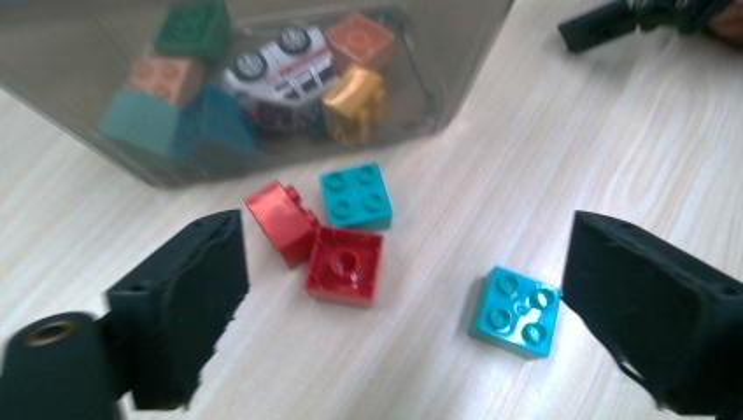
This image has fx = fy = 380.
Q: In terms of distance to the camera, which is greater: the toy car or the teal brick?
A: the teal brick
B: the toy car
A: A
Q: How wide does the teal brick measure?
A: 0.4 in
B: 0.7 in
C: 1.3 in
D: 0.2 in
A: C
